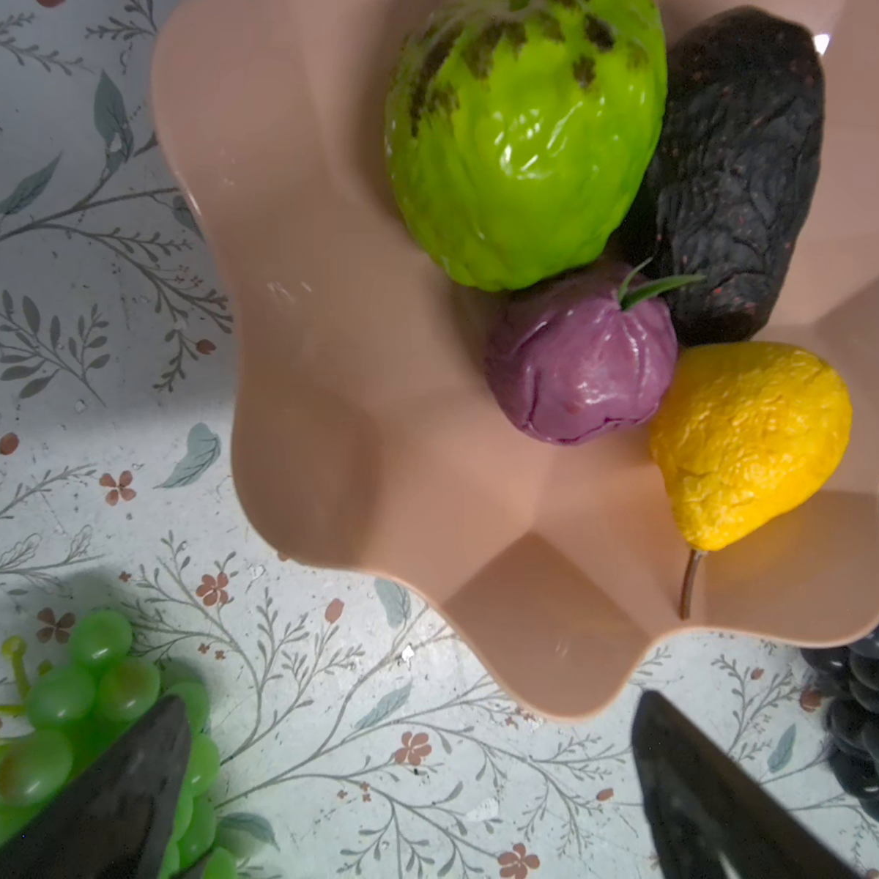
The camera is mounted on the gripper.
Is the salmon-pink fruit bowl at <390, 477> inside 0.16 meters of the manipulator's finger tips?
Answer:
yes
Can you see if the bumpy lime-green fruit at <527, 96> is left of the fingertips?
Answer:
no
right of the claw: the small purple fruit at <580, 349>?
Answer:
yes
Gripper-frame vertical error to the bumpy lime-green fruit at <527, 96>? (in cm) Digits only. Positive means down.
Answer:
-10
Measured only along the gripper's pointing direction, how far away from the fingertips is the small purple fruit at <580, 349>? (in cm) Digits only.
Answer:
7
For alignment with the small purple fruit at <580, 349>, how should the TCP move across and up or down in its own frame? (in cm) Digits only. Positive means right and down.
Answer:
(5, -5)
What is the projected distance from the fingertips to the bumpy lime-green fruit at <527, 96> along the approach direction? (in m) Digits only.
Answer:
0.07
